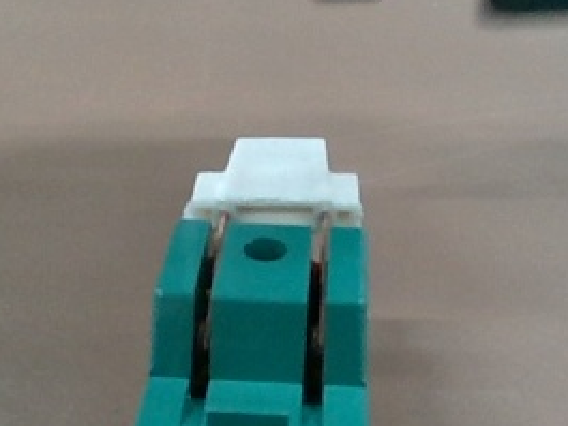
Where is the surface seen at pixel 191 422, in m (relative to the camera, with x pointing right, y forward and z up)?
(-0.017, 0.151, -0.039)

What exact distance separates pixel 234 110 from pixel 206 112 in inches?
0.45

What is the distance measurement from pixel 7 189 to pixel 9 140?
1.50 inches

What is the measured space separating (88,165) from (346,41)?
0.160 meters

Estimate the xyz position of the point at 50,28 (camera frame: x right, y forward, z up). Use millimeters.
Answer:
(-115, 420, 90)

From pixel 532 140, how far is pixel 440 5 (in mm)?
157

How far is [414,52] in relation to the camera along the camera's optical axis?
0.398 metres

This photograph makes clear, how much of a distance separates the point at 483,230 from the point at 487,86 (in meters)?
0.117

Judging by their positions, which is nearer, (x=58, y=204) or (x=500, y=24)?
(x=58, y=204)

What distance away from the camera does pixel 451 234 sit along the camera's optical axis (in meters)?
0.265

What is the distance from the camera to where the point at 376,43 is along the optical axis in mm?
406

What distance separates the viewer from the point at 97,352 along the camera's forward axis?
0.701 feet

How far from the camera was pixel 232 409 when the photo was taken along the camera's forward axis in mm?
144

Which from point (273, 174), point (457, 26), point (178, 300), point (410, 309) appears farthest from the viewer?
point (457, 26)

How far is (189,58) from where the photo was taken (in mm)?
386

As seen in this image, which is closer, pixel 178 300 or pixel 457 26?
pixel 178 300

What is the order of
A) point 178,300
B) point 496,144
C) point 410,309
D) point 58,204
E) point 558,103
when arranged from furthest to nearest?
point 558,103 → point 496,144 → point 58,204 → point 410,309 → point 178,300

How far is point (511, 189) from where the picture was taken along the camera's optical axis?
29.0cm

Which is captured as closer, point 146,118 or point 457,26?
point 146,118

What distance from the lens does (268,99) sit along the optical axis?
35.1 centimetres

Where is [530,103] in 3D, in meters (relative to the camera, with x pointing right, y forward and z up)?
(0.102, 0.350, 0.044)

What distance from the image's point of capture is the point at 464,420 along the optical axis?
0.639 feet

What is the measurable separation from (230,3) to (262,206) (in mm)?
292
